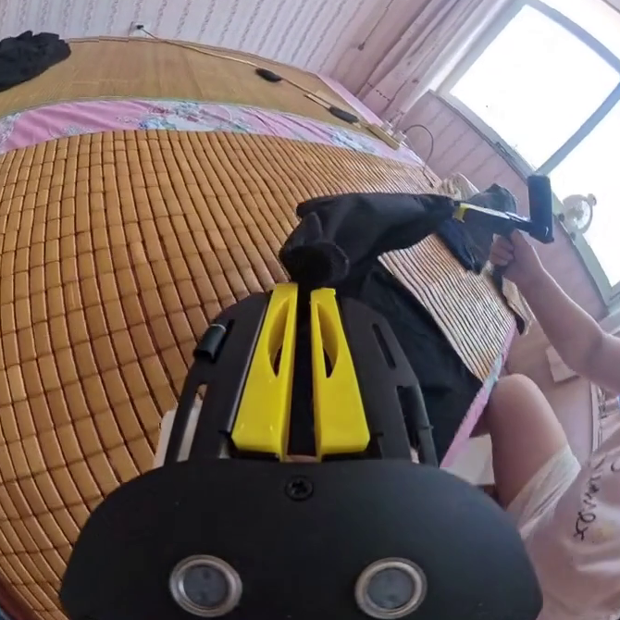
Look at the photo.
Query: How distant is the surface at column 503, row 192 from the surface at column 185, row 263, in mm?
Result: Around 1116 mm
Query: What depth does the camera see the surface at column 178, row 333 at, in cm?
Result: Around 30.3 cm
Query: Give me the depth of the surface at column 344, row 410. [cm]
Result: Around 7.1 cm
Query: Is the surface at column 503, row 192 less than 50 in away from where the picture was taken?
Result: Yes
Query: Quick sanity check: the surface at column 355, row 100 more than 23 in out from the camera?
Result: Yes
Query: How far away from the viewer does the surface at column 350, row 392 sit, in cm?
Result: Around 7.6 cm
